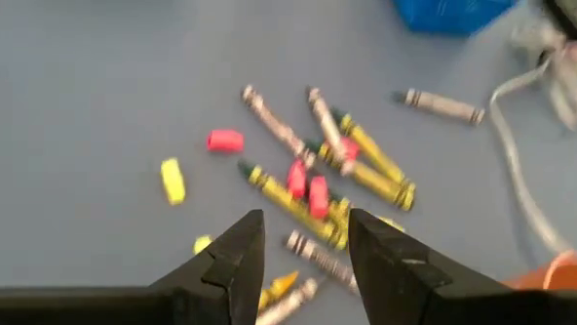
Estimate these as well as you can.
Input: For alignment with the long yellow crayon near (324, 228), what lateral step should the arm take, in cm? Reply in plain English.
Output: The off-center distance of the long yellow crayon near (324, 228) from the gripper centerline is 1.9 cm right.
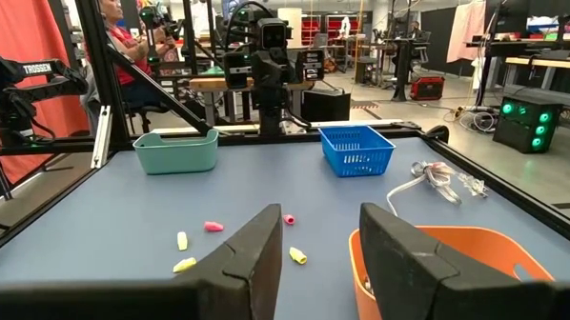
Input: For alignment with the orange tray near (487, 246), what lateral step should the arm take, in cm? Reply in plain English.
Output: The off-center distance of the orange tray near (487, 246) from the gripper centerline is 18.1 cm right.
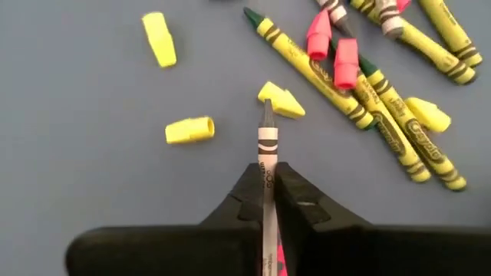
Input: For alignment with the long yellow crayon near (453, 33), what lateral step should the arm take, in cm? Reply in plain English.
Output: The off-center distance of the long yellow crayon near (453, 33) from the gripper centerline is 10.2 cm right.
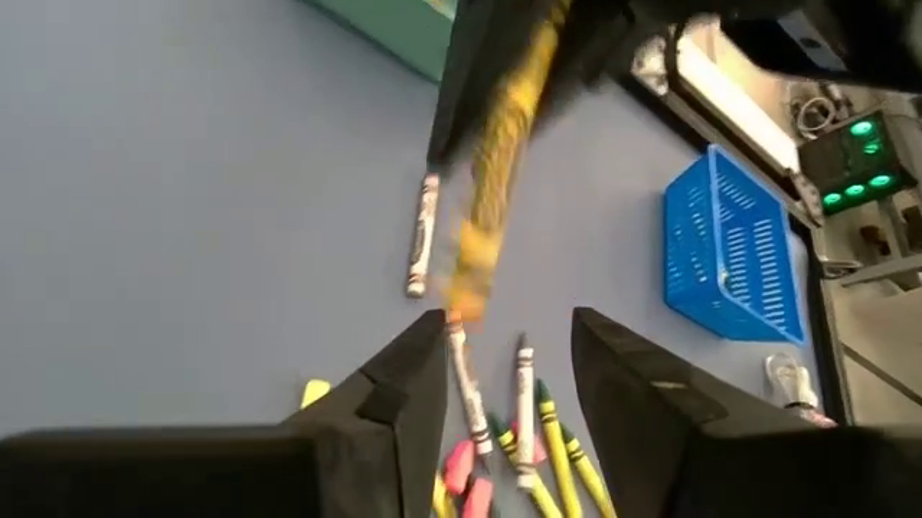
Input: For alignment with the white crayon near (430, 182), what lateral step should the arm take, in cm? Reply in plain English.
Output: The off-center distance of the white crayon near (430, 182) from the gripper centerline is 3.0 cm left.
